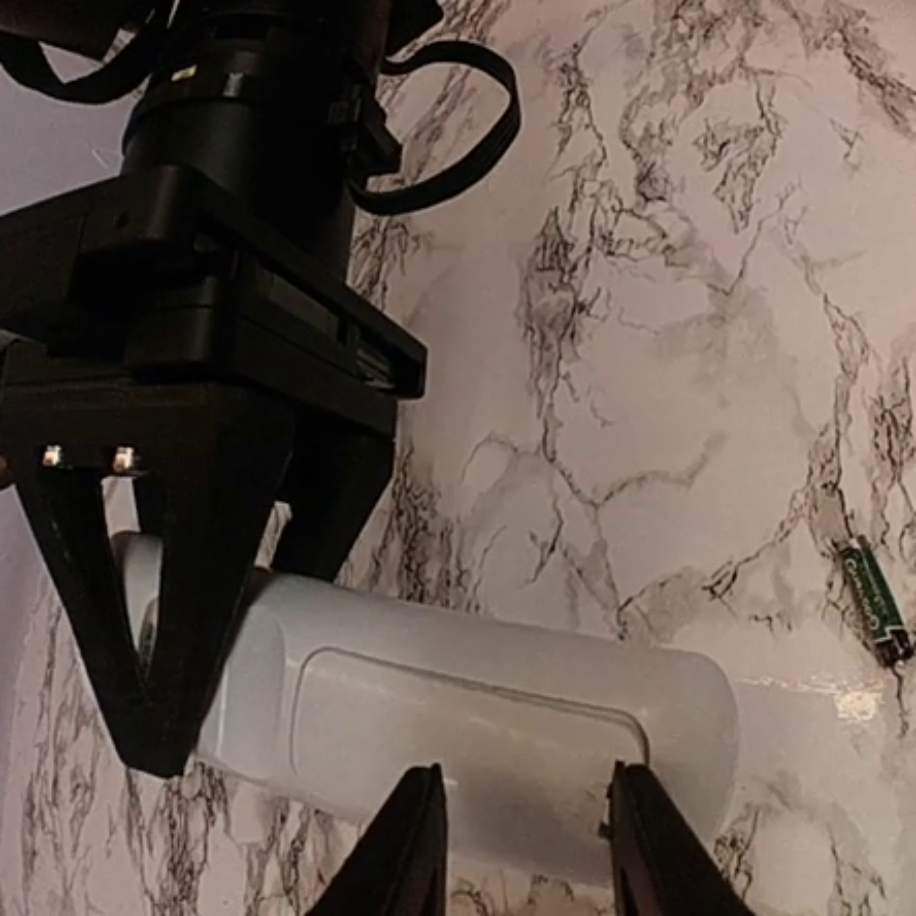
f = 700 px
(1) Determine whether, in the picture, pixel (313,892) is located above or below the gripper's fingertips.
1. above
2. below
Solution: 2
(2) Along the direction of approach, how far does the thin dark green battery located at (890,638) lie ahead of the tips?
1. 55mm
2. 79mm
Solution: 2
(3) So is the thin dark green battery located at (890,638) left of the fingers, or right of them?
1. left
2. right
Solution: 2
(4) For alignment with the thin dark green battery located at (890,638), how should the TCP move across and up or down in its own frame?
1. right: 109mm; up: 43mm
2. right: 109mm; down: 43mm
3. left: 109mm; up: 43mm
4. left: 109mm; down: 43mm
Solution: 2
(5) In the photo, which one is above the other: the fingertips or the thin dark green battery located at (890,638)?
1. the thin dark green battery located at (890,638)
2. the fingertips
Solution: 1
